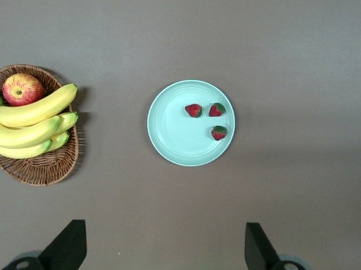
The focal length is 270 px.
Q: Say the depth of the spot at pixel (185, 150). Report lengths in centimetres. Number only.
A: 64.8
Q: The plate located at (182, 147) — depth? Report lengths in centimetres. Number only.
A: 64.7
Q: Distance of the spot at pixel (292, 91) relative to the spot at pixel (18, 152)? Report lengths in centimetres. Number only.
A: 61.9
